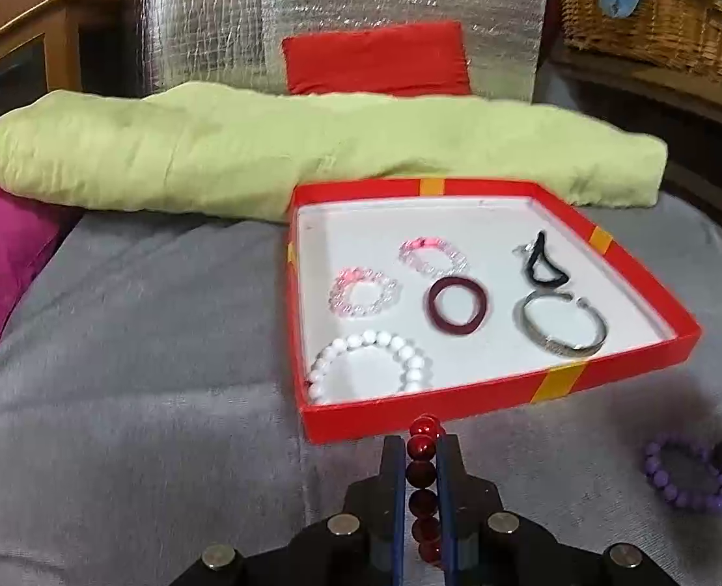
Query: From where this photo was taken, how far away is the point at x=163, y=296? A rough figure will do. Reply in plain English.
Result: The estimated depth of the point at x=163, y=296 from the camera is 30 cm.
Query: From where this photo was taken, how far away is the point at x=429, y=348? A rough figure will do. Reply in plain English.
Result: The estimated depth of the point at x=429, y=348 from the camera is 23 cm.
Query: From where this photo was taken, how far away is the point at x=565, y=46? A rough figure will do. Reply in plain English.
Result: The estimated depth of the point at x=565, y=46 from the camera is 77 cm.
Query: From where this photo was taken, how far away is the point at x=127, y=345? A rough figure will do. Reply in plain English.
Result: The estimated depth of the point at x=127, y=345 from the camera is 25 cm.
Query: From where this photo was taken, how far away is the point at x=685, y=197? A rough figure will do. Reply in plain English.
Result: The estimated depth of the point at x=685, y=197 from the camera is 72 cm.
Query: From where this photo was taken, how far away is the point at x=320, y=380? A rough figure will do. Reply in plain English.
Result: The estimated depth of the point at x=320, y=380 from the camera is 21 cm.
